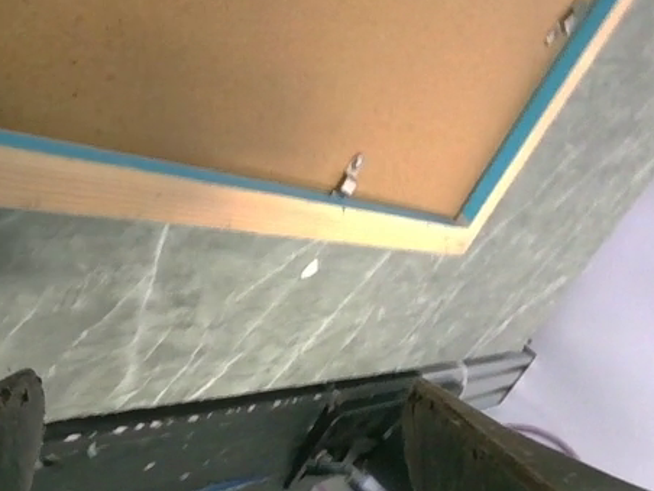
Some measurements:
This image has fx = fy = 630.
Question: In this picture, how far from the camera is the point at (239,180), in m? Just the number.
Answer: 0.206

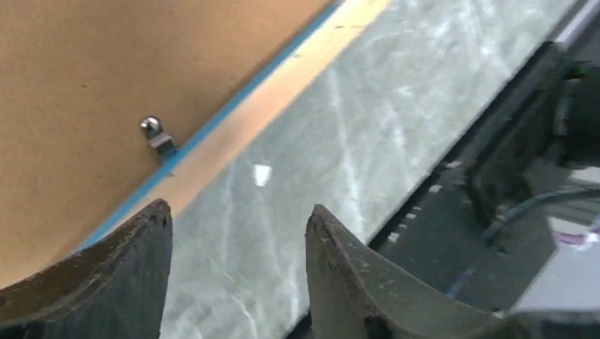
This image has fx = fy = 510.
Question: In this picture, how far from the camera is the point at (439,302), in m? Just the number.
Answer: 0.082

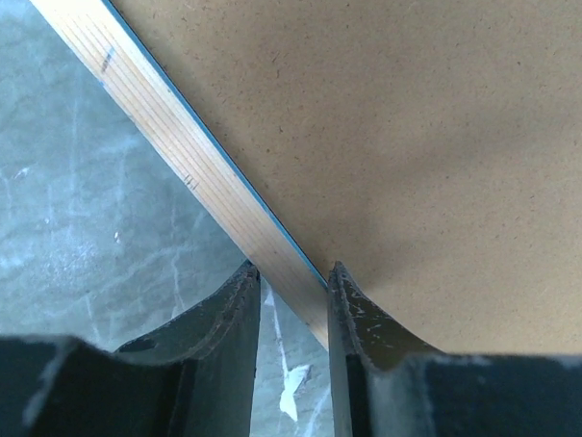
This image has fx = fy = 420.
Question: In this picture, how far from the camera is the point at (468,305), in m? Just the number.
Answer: 0.178

